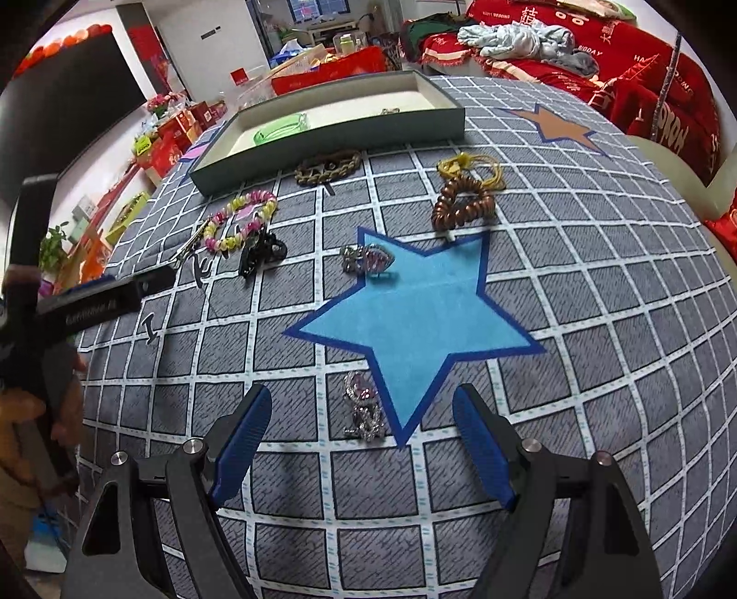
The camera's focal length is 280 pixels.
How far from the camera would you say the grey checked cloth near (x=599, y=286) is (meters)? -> It's roughly 0.134 m from the lens.
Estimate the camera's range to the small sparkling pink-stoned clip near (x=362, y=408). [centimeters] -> 11.8 cm, roughly.
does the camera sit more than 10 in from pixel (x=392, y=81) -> Yes.
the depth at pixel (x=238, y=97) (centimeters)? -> Roughly 56.8 cm from the viewpoint.
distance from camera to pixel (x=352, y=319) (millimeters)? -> Close to 156 mm.
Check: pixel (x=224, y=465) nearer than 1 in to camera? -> No.
